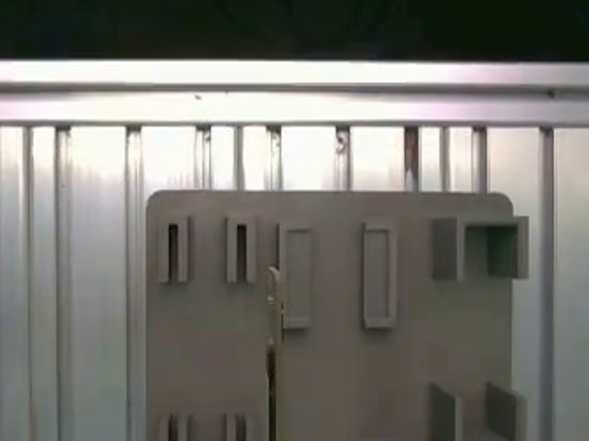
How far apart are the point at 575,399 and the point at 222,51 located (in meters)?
0.940

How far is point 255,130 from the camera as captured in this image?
1.312 feet

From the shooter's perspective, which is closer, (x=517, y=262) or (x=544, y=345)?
(x=517, y=262)

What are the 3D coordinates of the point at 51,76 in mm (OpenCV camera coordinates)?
(-137, -81, 384)

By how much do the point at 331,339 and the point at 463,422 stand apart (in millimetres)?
89

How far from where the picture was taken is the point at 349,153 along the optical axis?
16.04 inches

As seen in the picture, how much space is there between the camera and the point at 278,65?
1.316 ft

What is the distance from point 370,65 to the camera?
0.407m

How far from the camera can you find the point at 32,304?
383 millimetres

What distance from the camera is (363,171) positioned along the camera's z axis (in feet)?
1.330

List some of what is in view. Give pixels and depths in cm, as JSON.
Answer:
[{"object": "grey fixture plate", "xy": [378, 389], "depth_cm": 39.6}]

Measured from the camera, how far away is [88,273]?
0.386 m

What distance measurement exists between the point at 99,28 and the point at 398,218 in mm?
943

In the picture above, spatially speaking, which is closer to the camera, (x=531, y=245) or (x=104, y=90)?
(x=104, y=90)

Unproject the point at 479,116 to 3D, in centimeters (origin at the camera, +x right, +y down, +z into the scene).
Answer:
(10.6, -6.0, 41.5)

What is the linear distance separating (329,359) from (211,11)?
947 mm

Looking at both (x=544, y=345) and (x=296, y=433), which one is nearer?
(x=296, y=433)

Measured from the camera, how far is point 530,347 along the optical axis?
1.360ft
